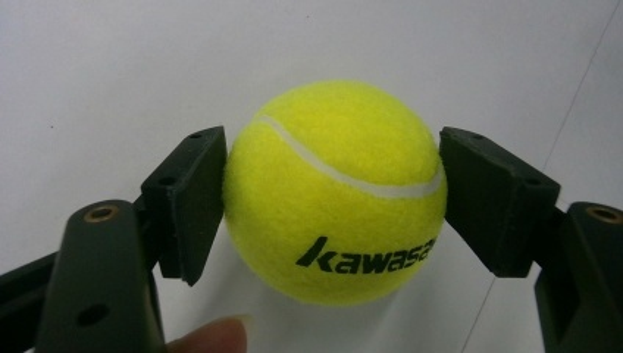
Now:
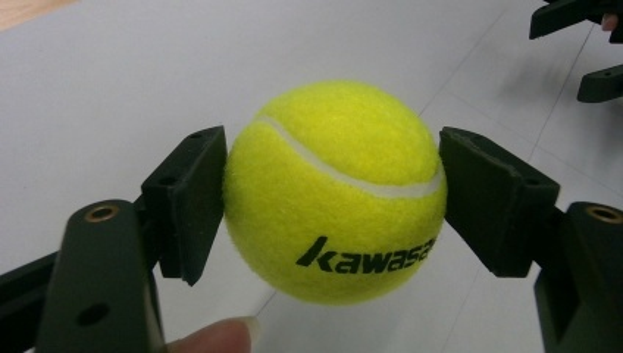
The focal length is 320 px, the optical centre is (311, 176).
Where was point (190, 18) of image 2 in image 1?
[15, 76]
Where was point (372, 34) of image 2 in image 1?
[392, 62]
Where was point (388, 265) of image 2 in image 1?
on the gripper
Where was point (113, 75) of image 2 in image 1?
out of view
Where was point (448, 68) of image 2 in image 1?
[543, 126]
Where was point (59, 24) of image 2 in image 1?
out of view
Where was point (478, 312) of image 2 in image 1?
out of view
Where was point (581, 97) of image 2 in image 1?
moved
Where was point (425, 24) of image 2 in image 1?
[491, 19]
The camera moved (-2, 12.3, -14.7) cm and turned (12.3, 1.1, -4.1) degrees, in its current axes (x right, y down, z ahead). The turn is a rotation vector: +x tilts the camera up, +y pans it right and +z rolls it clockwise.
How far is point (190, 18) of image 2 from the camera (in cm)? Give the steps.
Same point in image 1: (15, 76)
Lens distortion: small
Corrected for the turn = (15, 76) rotated by (-12.3, -1.1, 4.1) degrees = (24, 126)
Disparity in x = 24 - 190 = -166 px
Pixels from centre = 24 - 311 = -287 px
Depth = (focal length × move right - pixels from centre × move ahead) / disparity = (320 × (-2) - (-287) × (-14.7)) / (-166) = (-640 - 4218.9) / (-166) = -4858.9 / (-166) = 29.3 cm
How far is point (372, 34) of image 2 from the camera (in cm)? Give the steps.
Same point in image 1: (392, 62)
Lens distortion: small
Corrected for the turn = (392, 62) rotated by (-12.3, -1.1, 4.1) degrees = (387, 141)
Disparity in y = 141 - 34 = 107 px
Pixels from centre = 141 - 176 = -35 px
Depth = (focal length × move down - pixels from centre × move ahead) / disparity = (320 × 12.3 - (-35) × (-14.7)) / 107 = (3936 - 514.5) / 107 = 3421.5 / 107 = 32.0 cm
